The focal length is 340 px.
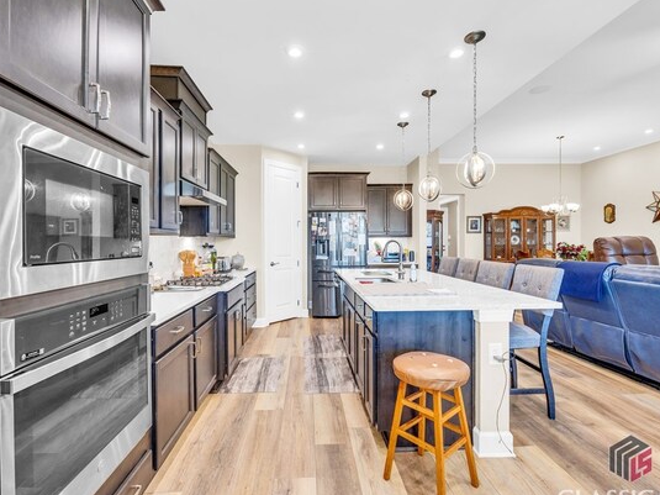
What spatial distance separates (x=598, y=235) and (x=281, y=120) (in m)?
7.24

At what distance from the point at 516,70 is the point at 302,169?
131 inches

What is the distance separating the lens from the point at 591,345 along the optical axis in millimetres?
3289

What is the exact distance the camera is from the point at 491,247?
722 cm

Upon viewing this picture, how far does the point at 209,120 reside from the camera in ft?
13.0

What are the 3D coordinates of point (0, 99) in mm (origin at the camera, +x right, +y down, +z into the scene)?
(-807, -362, 793)

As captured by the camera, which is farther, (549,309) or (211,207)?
(211,207)

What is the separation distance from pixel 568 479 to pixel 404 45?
2842mm

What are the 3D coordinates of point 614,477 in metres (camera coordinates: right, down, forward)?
(1.48, 1.20, 1.83)

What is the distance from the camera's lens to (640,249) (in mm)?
4935

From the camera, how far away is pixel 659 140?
6280 millimetres

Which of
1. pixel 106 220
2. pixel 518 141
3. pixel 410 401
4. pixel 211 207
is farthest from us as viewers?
pixel 518 141

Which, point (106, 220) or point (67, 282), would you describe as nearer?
point (67, 282)

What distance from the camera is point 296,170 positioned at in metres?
5.46

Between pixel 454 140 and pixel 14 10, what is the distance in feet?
19.5

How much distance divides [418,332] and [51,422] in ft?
5.62

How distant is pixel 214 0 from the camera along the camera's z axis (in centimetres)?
198

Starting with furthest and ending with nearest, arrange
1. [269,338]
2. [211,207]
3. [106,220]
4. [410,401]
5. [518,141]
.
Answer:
[518,141]
[269,338]
[211,207]
[410,401]
[106,220]

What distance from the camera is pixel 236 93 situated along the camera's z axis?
10.7 ft

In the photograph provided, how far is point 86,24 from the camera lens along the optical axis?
110 centimetres

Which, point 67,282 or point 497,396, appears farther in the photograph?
point 497,396

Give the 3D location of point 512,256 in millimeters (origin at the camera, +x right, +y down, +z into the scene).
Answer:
(3769, 183, 7185)

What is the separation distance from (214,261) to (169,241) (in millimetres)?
826
